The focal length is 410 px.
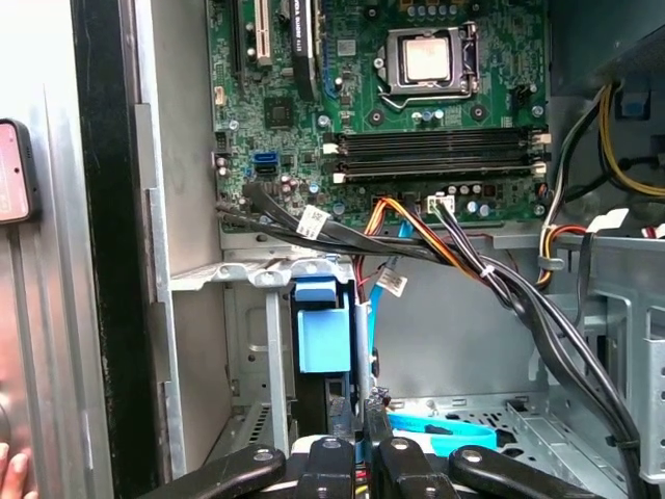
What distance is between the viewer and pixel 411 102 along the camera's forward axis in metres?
0.30

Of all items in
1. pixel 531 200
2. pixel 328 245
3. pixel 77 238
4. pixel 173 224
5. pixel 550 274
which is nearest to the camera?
pixel 173 224

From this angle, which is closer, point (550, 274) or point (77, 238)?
point (550, 274)

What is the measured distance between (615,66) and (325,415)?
267 millimetres

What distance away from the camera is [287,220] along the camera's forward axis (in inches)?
9.60

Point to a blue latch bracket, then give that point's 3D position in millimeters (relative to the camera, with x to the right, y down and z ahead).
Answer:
(321, 332), at (-5, 32, 171)

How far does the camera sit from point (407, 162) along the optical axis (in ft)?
0.96

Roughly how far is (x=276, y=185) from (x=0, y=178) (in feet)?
0.70

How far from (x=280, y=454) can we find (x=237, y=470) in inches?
0.47

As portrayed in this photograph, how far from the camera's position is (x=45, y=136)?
32.1cm

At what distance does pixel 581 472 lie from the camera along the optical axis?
240mm

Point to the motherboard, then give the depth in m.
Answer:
(415,103), 0.300 m

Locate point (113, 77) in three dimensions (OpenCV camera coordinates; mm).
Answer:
(-79, -64, 147)

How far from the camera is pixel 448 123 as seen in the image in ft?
0.99

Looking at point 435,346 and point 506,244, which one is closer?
point 506,244

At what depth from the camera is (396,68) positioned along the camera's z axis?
0.966ft

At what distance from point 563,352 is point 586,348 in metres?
0.02

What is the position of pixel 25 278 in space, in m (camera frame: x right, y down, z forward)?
(-0.250, 0.019, 0.331)

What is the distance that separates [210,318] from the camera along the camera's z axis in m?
0.29
